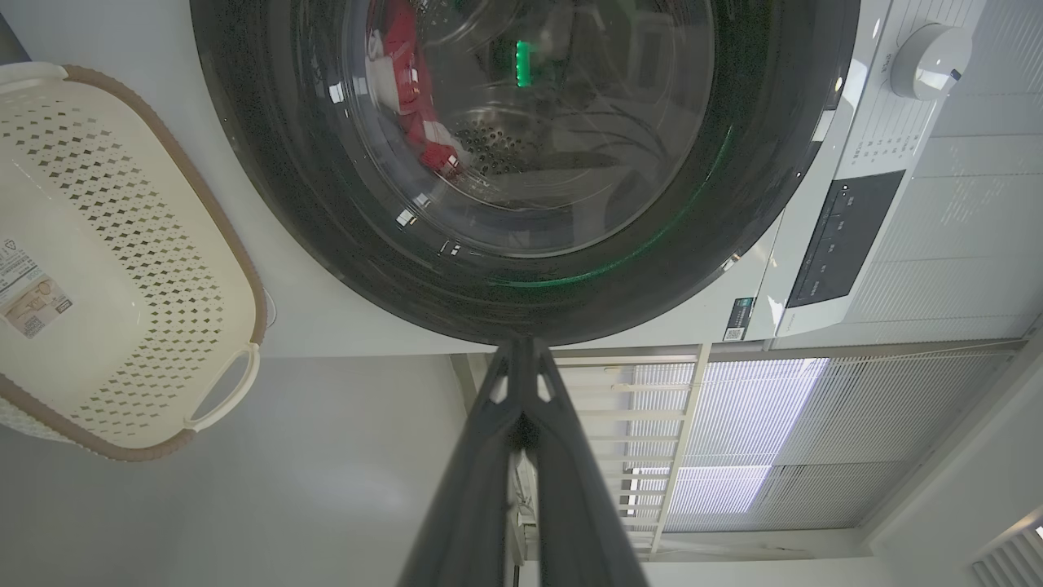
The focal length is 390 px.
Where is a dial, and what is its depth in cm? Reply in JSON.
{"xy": [929, 61], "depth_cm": 29.3}
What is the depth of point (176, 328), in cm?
43.6
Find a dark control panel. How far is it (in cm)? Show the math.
Position in the image: (848, 236)
Edge pixels: (814, 303), (869, 175)
Apparent size = √((869 − 814)² + (303 − 175)²) = 139 px
True size ≈ 15.2 cm
Distance = focal length × true size ÷ apparent size = 390 × 15.2 ÷ 139 = 42.6 cm
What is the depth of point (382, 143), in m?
0.387
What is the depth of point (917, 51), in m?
0.294
